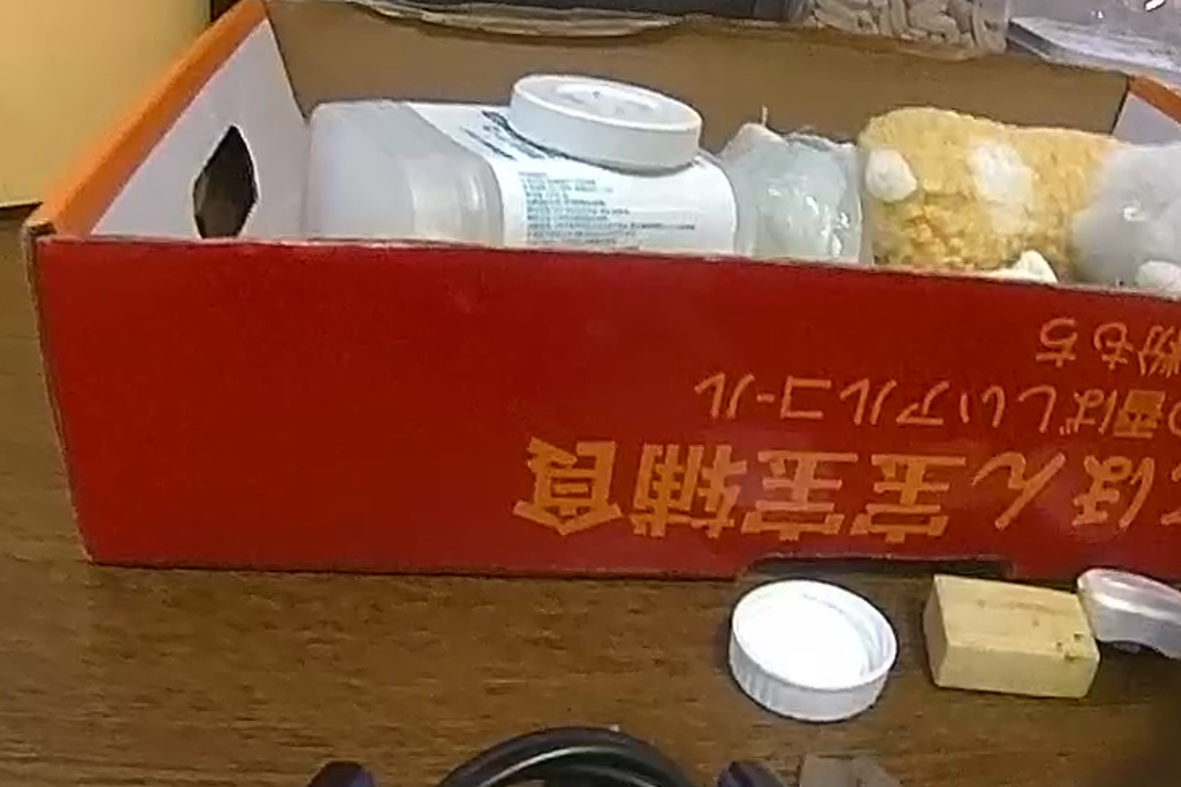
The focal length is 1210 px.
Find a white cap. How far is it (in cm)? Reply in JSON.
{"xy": [808, 652], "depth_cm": 20.9}
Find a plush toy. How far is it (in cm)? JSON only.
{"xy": [1107, 206], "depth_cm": 29.1}
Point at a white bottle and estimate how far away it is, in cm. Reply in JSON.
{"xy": [540, 176], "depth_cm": 22.6}
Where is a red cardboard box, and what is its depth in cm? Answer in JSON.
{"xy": [393, 445], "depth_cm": 21.5}
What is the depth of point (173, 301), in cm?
19.6
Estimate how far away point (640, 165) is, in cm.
23.6
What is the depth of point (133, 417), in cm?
20.9
